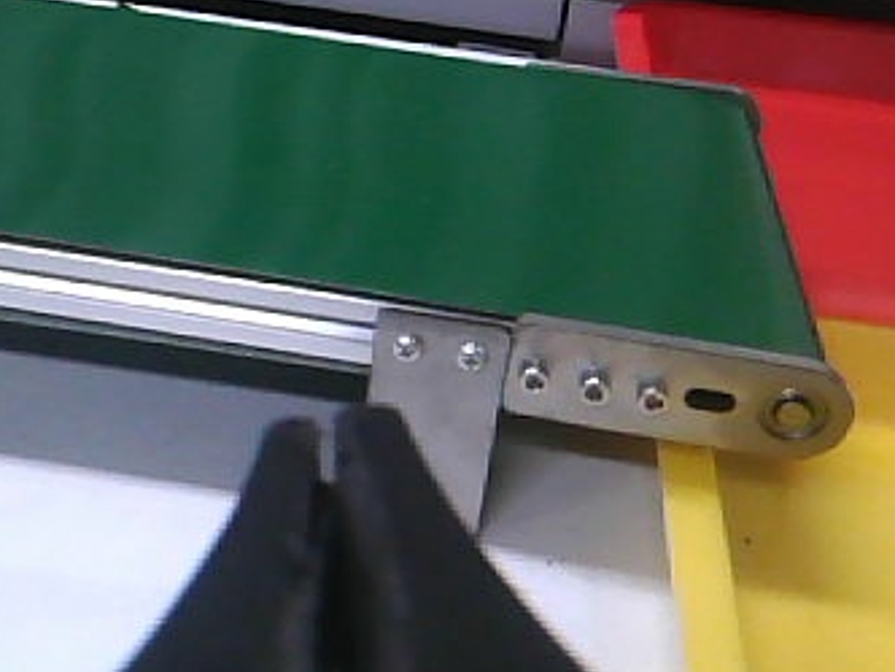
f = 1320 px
> Turn this photo upside down. Is the gripper then to the left or right of the green conveyor belt at column 117, row 130?
left
> To bring the green conveyor belt at column 117, row 130 within the gripper's grasp, should the gripper travel toward the camera image's left side?
yes
